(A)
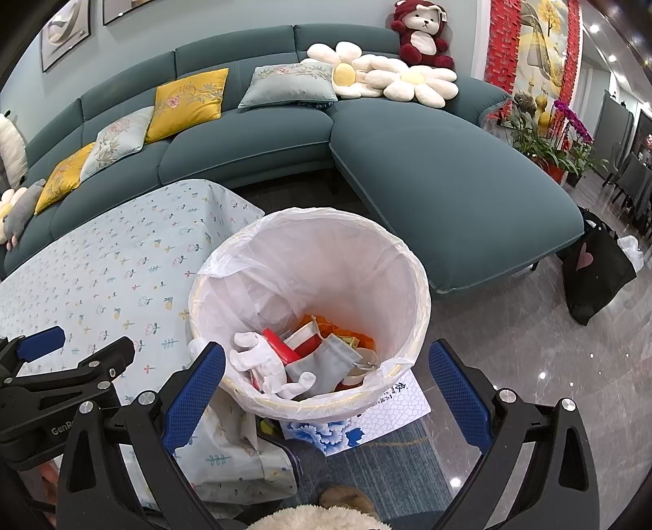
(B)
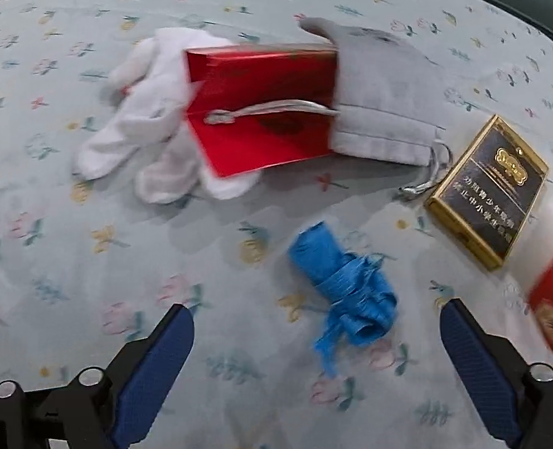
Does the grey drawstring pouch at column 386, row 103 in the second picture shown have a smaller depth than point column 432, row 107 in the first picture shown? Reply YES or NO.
YES
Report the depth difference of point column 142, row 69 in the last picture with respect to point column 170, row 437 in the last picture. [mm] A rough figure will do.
45
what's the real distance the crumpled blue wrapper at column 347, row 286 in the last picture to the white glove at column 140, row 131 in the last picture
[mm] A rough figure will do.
118
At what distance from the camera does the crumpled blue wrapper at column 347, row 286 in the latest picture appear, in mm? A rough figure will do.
136
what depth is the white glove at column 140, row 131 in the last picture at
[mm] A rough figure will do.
152
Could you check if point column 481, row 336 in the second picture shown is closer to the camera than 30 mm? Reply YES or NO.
NO
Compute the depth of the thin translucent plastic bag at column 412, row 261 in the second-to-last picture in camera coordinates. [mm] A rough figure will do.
267
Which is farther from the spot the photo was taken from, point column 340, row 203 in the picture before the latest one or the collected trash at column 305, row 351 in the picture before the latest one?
point column 340, row 203 in the picture before the latest one
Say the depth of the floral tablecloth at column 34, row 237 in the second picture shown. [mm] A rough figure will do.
147
